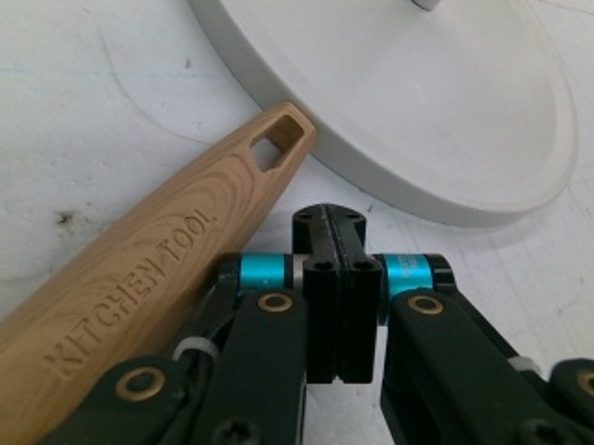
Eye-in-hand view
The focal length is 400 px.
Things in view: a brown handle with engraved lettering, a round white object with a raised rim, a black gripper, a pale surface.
Question: What's the camera's distance to the wooden kitchen tool handle near (143, 269)? Reply in plain English.
Answer: Roughly 75 mm from the viewpoint.

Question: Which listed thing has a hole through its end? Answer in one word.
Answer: Handle

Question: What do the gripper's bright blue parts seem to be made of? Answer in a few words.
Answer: Shiny coloured metal

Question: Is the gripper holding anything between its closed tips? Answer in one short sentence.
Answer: No, its tips are closed together with nothing between them.

Question: Say the depth of the surface at (197, 249). Reply in plain English.
Answer: The camera is 80 mm from the surface at (197, 249).

